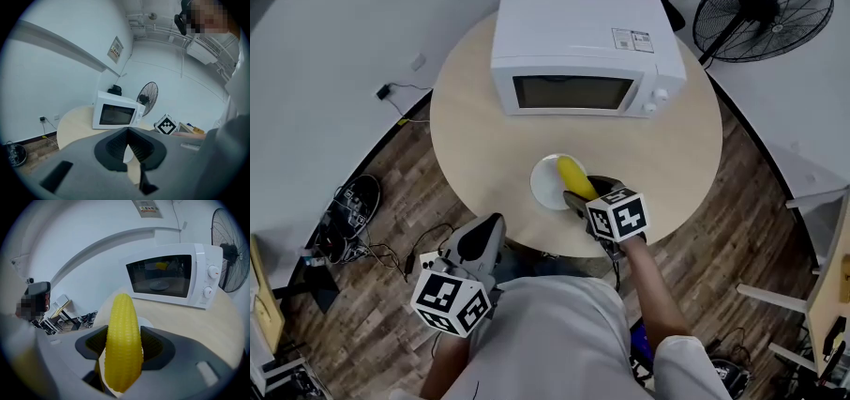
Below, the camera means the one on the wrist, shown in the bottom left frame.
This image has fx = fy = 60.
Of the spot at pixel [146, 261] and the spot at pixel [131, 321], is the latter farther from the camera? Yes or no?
No
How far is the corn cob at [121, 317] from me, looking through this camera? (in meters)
0.085
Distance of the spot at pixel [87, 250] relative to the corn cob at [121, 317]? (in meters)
1.334
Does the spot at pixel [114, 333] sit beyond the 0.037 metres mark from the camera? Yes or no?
Yes
